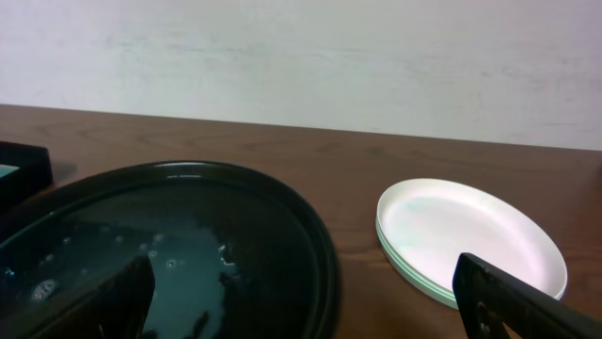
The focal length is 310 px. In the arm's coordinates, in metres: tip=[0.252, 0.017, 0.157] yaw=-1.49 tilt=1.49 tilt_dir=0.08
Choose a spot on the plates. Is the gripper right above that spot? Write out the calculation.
Plates: at (470, 234)
Spot straight below the gripper: below the image
Gap right in the image ≈ 0.206 m
Gap up in the image ≈ 0.210 m
Image right, in the arm's axes = (cos(yaw), sin(yaw)) = (cos(-1.49), sin(-1.49)) = (0.081, -0.997)
Image up, in the arm's axes = (-sin(yaw), cos(yaw)) = (0.997, 0.081)
Move = gap right × image right + gap up × image up = 0.206 × (0.081, -0.997) + 0.210 × (0.997, 0.081) = (0.226, -0.188) m
Target = tip + move = (0.252, 0.017) + (0.226, -0.188) = (0.478, -0.171) m
Distance to move = √(0.226² + (-0.188)²) = 0.294 m
Lined up (within 0.02 m)? 0.294 ≥ 0.02, so no
